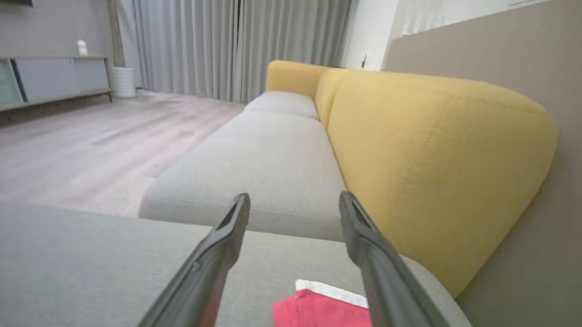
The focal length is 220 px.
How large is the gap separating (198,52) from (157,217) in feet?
11.54

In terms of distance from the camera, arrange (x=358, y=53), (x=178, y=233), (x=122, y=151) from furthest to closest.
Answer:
(x=358, y=53) → (x=122, y=151) → (x=178, y=233)

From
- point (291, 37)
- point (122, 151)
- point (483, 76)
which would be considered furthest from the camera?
point (291, 37)

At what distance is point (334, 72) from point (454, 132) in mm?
1435

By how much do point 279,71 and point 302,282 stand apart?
2662 mm

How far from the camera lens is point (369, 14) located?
200.9 centimetres

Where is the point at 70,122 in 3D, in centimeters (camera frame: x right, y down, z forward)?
(-187.1, -50.6, 182.0)

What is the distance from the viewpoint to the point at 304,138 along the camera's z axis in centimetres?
100.6

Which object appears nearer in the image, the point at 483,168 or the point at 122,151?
the point at 483,168

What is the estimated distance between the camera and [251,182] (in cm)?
59.9

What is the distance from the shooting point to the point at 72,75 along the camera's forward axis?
1.98 metres

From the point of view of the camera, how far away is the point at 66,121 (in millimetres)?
1827

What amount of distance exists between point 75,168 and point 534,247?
1.88 m

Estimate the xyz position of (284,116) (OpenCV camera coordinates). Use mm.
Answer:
(-36, -390, 1339)

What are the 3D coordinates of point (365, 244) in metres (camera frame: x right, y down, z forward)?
(0.027, 0.022, 0.080)

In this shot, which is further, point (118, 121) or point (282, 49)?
point (282, 49)

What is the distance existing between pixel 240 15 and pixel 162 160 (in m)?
2.68

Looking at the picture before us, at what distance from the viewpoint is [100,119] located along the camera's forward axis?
1972 millimetres

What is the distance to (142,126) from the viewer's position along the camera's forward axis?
1954mm

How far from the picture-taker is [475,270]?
539mm

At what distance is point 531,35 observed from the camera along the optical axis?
0.49 meters

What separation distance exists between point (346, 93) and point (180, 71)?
3230mm

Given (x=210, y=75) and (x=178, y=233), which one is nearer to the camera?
(x=178, y=233)
